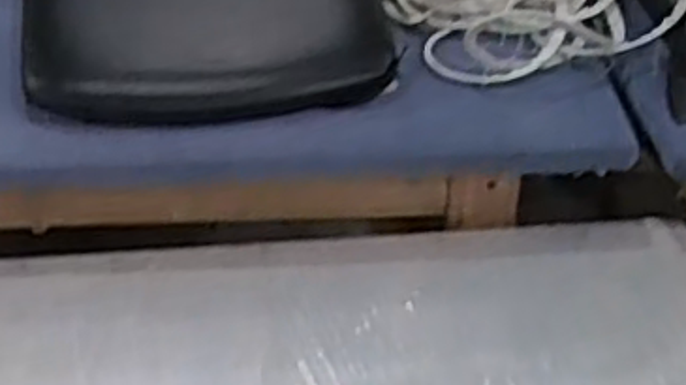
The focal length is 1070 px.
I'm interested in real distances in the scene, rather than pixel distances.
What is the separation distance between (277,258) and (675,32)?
0.561m

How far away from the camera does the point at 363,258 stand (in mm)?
1280

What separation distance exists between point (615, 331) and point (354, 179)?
1.192ft

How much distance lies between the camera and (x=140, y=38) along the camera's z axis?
132.7 centimetres

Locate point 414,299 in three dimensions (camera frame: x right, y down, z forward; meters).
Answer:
(0.080, 0.120, 1.191)

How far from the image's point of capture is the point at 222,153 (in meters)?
1.304

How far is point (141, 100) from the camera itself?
127.4 cm

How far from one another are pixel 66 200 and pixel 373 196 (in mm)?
368

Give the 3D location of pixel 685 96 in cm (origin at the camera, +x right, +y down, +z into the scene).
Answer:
(40.5, -11.3, 126.8)

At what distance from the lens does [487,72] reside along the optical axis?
1.305 m

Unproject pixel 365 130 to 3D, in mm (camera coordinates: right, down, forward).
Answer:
(27, -74, 1287)

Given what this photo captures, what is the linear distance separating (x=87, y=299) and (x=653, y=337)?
62.3 centimetres

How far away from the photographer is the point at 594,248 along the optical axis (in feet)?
4.030

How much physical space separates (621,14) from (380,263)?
45.0cm

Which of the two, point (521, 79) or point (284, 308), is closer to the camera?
point (284, 308)

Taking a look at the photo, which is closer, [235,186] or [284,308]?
[284,308]

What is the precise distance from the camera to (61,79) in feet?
4.112

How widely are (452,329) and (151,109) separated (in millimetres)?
447

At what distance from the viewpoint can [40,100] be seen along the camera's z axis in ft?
4.087

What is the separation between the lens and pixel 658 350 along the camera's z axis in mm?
1111
